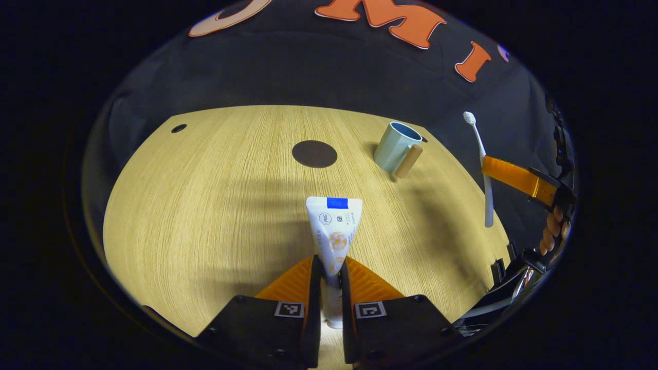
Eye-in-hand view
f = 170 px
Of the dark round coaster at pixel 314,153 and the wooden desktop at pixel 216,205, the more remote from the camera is the dark round coaster.
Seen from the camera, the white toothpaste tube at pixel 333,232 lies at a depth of 105mm.
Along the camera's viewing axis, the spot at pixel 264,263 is 201mm out.
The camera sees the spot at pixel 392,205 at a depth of 324mm.
